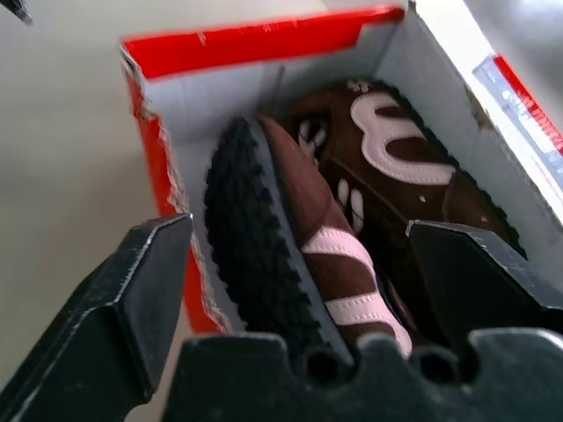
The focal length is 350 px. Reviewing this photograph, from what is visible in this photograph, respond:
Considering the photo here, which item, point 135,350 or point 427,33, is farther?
point 427,33

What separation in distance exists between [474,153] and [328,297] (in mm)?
107

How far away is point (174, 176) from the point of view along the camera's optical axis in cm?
14.1

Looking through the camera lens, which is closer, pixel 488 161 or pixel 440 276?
pixel 440 276

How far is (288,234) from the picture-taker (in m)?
0.13

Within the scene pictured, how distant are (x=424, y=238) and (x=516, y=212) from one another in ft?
0.31

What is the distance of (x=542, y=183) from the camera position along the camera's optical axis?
0.15 meters

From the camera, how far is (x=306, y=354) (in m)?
0.05

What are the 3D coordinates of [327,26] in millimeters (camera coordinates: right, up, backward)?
(24, 86, -161)

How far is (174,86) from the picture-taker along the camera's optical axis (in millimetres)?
156

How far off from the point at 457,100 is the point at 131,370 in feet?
0.59

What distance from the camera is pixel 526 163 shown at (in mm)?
152

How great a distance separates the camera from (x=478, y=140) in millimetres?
166

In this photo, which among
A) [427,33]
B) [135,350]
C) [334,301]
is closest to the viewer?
[135,350]

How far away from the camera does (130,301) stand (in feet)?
0.20

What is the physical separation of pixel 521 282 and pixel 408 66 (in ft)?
0.52

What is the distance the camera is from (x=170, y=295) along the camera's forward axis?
3.09 inches

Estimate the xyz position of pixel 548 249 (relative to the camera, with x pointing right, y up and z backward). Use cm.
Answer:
(11.7, -1.7, -14.8)

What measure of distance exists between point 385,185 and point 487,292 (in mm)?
99

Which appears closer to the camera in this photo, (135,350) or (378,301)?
(135,350)

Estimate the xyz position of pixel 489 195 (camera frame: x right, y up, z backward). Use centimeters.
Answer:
(10.2, 0.7, -16.5)

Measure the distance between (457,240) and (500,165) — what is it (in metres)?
0.10

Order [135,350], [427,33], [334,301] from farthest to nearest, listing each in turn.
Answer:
1. [427,33]
2. [334,301]
3. [135,350]
